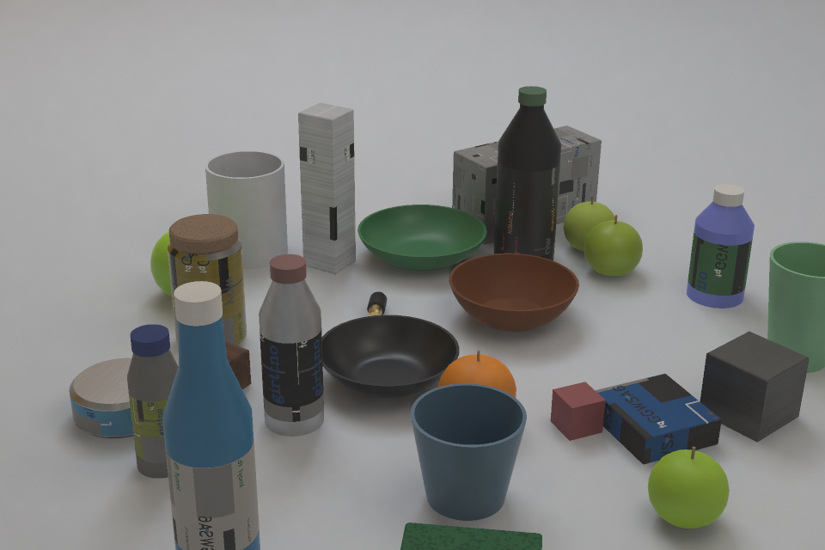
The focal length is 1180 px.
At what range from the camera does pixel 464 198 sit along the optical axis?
1387 mm

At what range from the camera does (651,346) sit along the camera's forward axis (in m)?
1.166

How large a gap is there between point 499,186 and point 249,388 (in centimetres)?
38.0

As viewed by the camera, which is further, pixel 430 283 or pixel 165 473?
pixel 430 283

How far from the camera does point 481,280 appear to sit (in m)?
1.247

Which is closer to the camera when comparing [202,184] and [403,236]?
[403,236]

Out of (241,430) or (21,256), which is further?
(21,256)

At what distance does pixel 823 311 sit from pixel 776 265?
5.9 cm

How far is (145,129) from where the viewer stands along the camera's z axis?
1.733 m

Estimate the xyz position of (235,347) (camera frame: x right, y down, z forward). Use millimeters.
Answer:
(-162, 67, 1081)

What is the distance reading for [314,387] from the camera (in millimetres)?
1009

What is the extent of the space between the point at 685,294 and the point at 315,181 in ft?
1.363

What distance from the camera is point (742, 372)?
100.7cm

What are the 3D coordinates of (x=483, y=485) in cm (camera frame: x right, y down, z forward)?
(5.4, 16.1, 89.7)

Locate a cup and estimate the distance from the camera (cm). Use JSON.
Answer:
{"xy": [798, 300], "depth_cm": 108.5}

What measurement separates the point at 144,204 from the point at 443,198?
376mm

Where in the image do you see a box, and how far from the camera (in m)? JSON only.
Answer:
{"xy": [327, 186], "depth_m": 1.262}

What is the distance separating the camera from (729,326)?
1204 mm

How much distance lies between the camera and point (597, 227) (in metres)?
1.292
